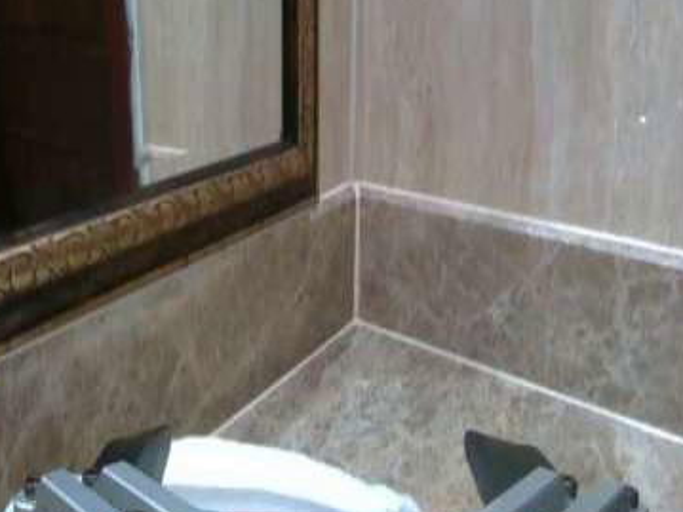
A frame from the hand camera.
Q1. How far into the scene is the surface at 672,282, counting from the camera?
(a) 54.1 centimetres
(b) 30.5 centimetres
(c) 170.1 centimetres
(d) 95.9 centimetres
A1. a

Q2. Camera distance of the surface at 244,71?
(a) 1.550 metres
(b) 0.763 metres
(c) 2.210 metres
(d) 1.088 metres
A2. b

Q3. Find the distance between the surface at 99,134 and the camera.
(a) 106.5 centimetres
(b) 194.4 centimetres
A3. a

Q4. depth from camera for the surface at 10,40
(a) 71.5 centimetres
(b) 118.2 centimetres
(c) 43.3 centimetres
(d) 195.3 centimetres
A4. b

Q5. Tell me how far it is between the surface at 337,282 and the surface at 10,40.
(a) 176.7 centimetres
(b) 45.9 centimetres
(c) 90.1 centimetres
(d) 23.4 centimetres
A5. c

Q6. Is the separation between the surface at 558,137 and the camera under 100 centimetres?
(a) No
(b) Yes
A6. b

